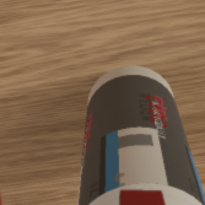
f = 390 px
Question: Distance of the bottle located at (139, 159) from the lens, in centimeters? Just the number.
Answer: 18.6

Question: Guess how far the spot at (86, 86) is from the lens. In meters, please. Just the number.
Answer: 0.287

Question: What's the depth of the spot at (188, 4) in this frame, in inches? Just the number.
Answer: 10.0

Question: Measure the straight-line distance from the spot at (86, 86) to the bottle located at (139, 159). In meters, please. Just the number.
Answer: 0.111

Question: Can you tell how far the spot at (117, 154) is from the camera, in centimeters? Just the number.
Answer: 19.4

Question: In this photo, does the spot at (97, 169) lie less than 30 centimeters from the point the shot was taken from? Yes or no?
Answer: Yes.

